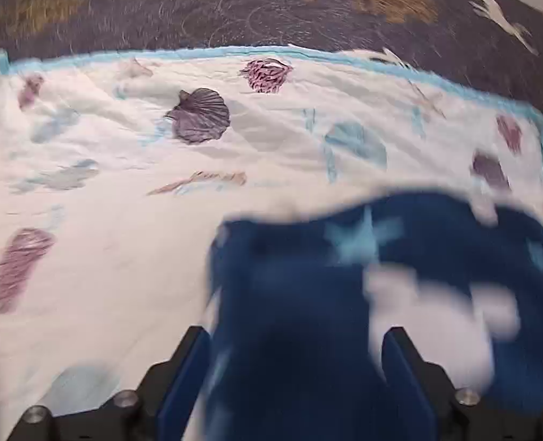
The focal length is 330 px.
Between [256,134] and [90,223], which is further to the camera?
[256,134]

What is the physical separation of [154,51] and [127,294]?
563 mm

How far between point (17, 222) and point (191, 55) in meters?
0.435

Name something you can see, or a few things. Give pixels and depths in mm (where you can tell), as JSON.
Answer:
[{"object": "dark blue fleece garment", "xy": [416, 287]}, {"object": "white shell-print quilt", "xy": [120, 244], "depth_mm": 264}, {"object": "dark purple bedspread", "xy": [255, 8], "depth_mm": 644}]

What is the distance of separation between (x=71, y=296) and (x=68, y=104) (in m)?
0.465

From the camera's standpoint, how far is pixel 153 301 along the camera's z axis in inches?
8.42

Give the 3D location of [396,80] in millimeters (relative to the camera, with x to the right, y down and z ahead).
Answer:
(234, -276, 564)

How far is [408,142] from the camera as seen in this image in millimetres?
514

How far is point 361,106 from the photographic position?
52.6 centimetres

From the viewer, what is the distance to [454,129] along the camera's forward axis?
0.547m

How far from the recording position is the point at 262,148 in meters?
0.478

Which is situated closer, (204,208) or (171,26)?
(204,208)

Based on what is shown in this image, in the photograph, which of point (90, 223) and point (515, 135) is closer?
point (90, 223)

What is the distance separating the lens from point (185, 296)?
21.4 centimetres

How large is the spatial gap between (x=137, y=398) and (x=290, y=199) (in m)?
0.263

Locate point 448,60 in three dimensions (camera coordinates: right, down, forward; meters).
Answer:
(0.411, -0.395, 0.643)

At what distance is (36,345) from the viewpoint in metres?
0.203

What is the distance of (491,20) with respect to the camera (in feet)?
2.224
